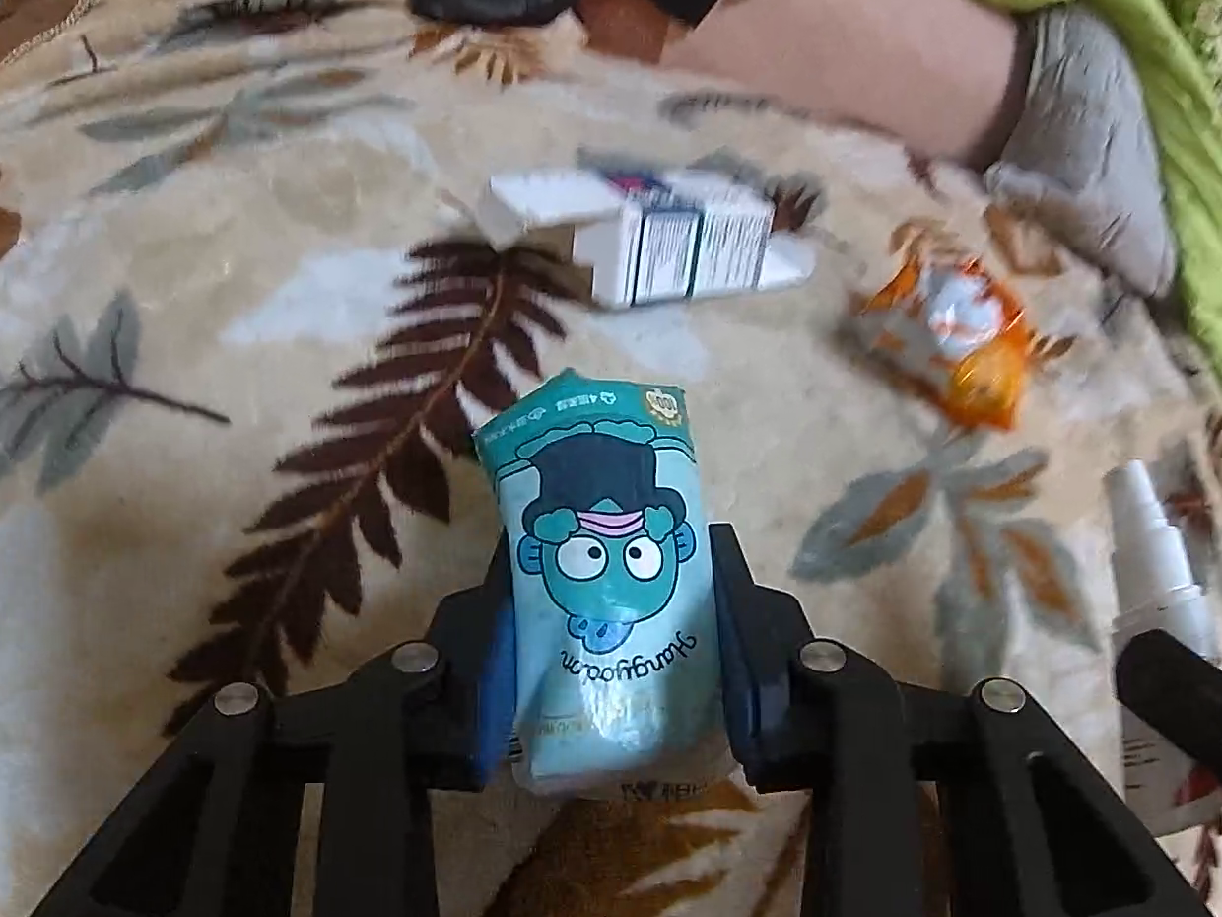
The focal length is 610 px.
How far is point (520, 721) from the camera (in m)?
0.085
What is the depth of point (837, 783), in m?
0.055
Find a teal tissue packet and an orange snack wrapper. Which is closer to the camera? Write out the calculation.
Teal tissue packet: at (593, 458), depth ≈ 10.9 cm
Orange snack wrapper: at (959, 348), depth ≈ 20.5 cm
Compare the depths: 10.9 < 20.5
Closer to the camera: teal tissue packet
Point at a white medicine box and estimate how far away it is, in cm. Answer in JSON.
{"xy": [673, 242], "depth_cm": 20.9}
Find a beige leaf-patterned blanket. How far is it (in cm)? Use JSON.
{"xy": [129, 517], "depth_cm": 11.2}
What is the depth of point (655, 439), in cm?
11.5
